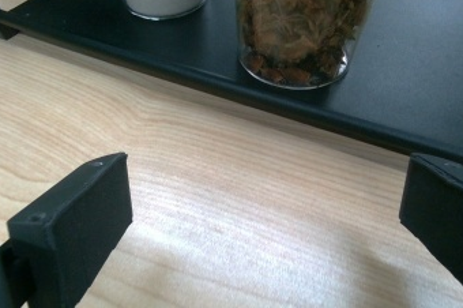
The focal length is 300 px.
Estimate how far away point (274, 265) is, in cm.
10.8
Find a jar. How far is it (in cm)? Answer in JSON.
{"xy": [300, 17], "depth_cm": 12.4}
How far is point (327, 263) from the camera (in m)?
0.107
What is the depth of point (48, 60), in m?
0.182
